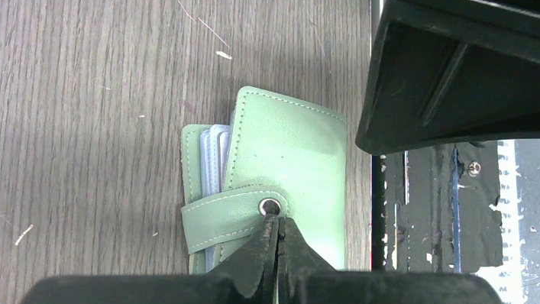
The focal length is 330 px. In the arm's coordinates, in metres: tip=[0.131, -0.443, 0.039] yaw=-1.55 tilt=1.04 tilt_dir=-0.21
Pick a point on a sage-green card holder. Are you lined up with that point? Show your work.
Sage-green card holder: pixel (286, 180)
Going straight down, the gripper lands at: (257, 222)
Error right in the image ≈ 0.005 m
Error up in the image ≈ 0.019 m
Image right, in the arm's axes = (cos(yaw), sin(yaw)) = (cos(-1.55), sin(-1.55)) = (0.021, -1.000)
Image up, in the arm's axes = (-sin(yaw), cos(yaw)) = (1.000, 0.021)
Move = error right · image right + error up · image up = 0.005 · (0.021, -1.000) + 0.019 · (1.000, 0.021) = (0.019, -0.005) m
Goal = tip + move = (0.131, -0.443) + (0.019, -0.005) = (0.150, -0.448) m
Length of the move = √(0.019² + (-0.005)²) = 0.01965 m
Lined up (within 0.02 m)? 0.01965 < 0.02, so yes
